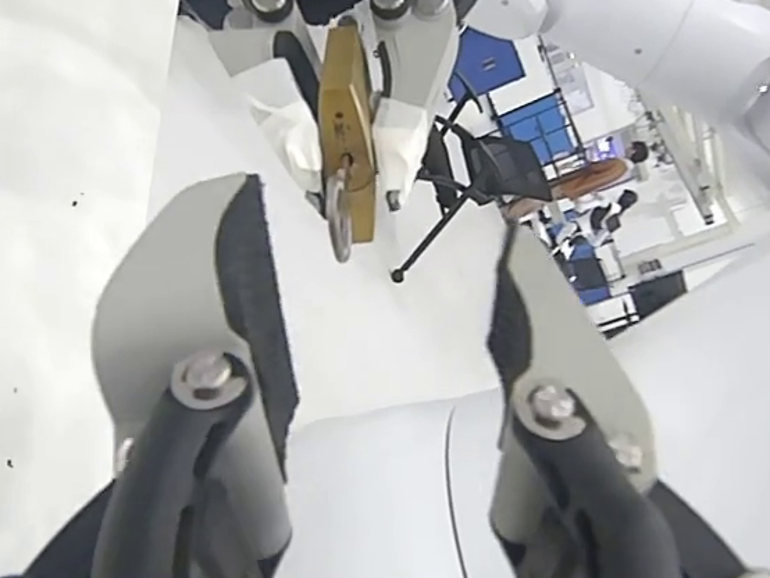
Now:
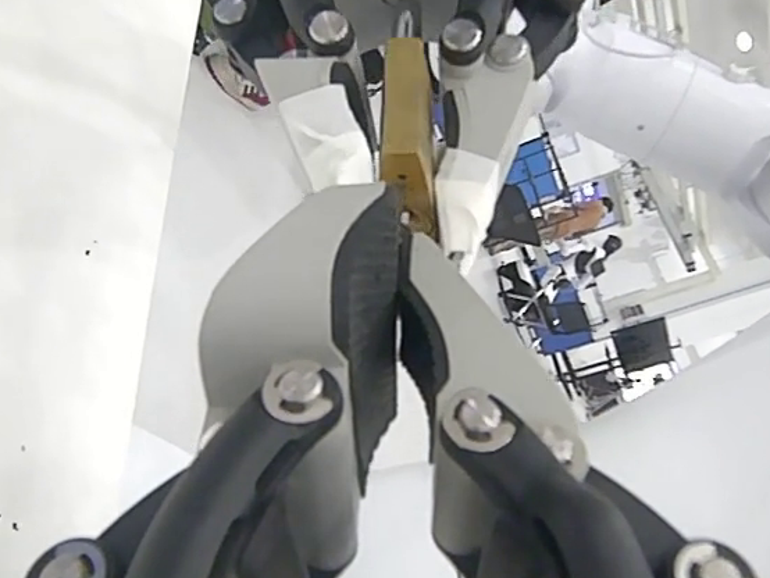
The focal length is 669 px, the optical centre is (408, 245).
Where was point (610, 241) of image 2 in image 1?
[626, 196]
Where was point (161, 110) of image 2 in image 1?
[144, 59]
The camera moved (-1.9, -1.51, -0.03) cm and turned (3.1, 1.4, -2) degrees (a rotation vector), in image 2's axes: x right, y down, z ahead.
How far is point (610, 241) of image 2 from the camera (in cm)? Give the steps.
Same point in image 1: (626, 196)
Lens distortion: small
Without the rotation = (626, 196) rotated by (-3.1, -1.4, 2) degrees = (609, 240)
Parallax in x = 609 - 610 = -1 px, too small to triangulate
Depth by eye ≈ 565.8 cm
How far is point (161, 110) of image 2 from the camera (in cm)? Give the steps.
Same point in image 1: (144, 59)
Lens distortion: small
Without the rotation = (144, 59) rotated by (-3.1, -1.4, 2) degrees = (135, 87)
Parallax in x = 135 - 161 = -26 px
Pixels from centre = 135 - 408 = -273 px
Depth = (focal length · move right - pixels from centre · move ahead) / parallax = (669 · (-1.9) - (-273) · (-0.03)) / (-26) = (-1271.1 - 8.19) / (-26) = -1279.29 / (-26) = 49.2 cm
